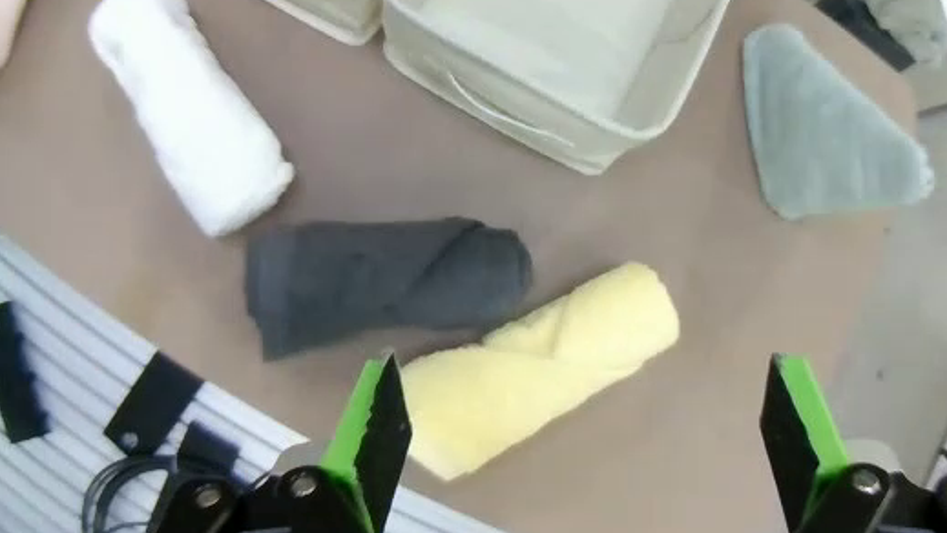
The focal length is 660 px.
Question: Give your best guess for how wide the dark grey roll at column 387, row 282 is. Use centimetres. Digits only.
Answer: 7.6

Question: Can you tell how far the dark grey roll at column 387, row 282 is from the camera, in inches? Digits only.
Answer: 17.5

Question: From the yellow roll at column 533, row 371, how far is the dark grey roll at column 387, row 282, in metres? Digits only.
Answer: 0.120

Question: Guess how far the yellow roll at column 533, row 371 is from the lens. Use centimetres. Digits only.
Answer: 45.8

